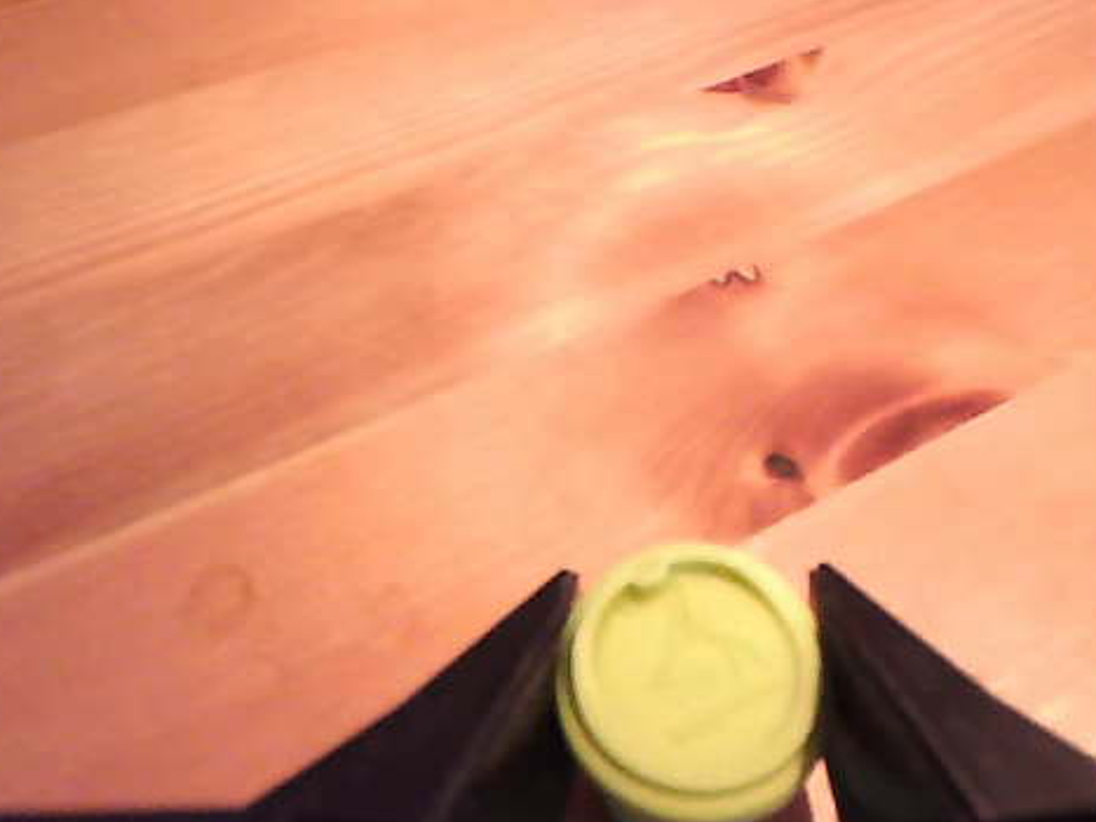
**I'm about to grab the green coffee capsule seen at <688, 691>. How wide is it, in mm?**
About 29 millimeters, judging by the image.

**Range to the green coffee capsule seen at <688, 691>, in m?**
Somewhere near 0.108 meters.

